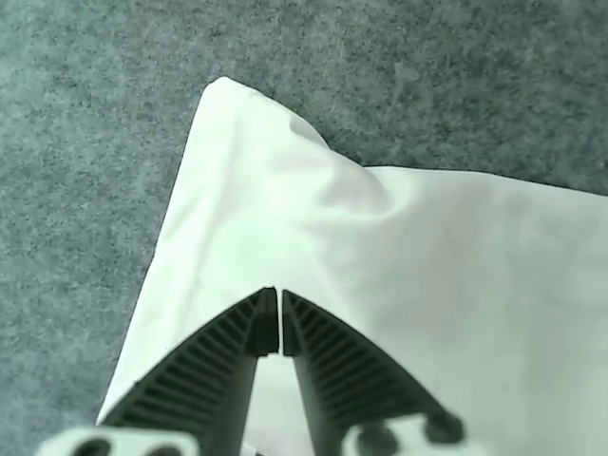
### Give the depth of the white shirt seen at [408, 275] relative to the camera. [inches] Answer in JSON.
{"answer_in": 6.9}

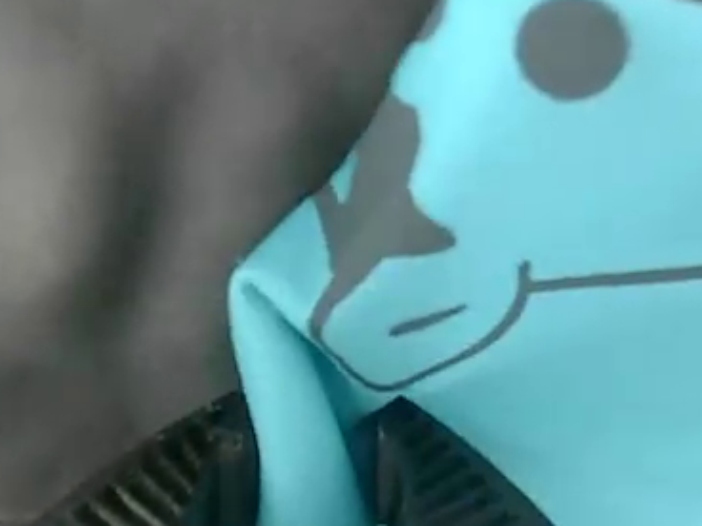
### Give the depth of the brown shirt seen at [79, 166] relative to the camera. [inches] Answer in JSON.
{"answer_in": 5.2}

